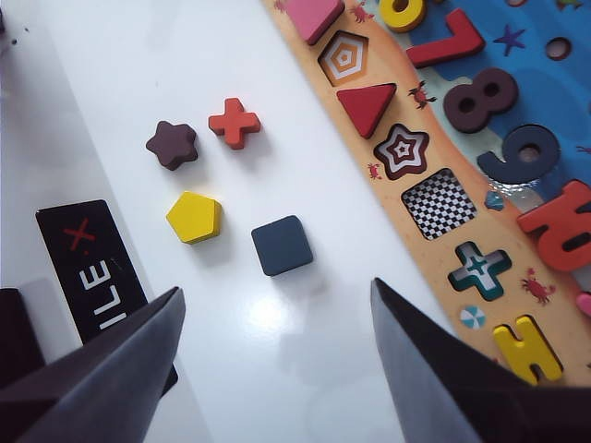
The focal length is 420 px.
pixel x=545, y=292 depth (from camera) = 23 cm.
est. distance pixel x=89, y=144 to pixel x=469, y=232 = 27 cm.
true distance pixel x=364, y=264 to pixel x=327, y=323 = 4 cm.
